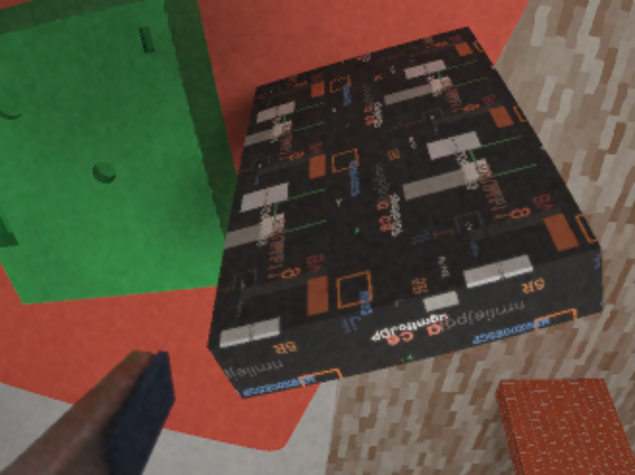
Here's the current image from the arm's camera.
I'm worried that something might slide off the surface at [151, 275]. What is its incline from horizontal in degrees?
0 deg
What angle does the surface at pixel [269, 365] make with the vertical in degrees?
90 deg
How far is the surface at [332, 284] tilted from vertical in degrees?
0 deg
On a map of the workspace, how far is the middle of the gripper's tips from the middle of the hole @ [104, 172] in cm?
15 cm
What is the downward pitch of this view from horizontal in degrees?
53 deg
